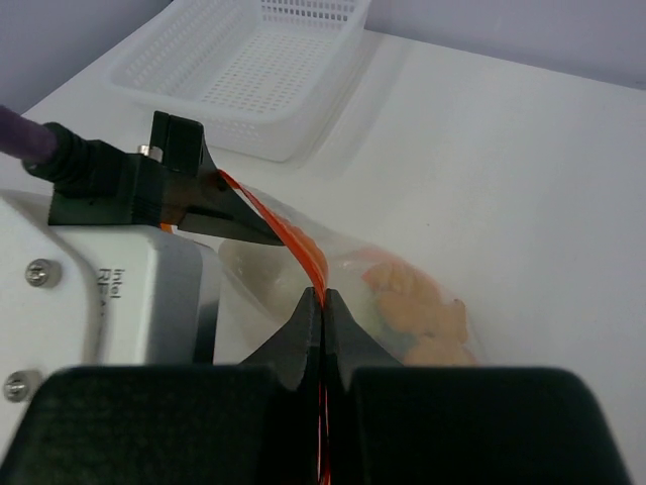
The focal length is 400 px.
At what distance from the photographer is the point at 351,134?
517mm

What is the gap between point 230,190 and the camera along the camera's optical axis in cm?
19.0

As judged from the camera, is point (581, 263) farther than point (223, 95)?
No

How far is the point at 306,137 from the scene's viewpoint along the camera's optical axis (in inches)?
20.55

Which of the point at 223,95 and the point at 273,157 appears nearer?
the point at 273,157

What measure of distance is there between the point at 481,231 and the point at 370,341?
36.2cm

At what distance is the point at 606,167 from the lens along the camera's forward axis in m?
0.449

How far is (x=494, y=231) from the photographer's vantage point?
0.418 meters

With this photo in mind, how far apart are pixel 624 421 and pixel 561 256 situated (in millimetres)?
155

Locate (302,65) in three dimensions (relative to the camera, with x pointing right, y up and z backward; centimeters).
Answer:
(-3.8, 27.7, -60.1)

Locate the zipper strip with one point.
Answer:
(288,238)

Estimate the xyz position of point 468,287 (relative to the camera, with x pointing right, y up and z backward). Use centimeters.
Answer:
(13.9, -4.0, -38.8)

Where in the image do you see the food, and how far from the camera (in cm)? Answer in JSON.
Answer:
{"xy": [414, 307], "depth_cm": 36.3}

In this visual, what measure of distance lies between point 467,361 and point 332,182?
251 mm

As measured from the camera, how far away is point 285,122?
1.324ft

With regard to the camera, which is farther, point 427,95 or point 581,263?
point 427,95

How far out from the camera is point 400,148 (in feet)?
1.627

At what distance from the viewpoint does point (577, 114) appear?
49.7cm

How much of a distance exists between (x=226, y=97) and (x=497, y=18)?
397 millimetres
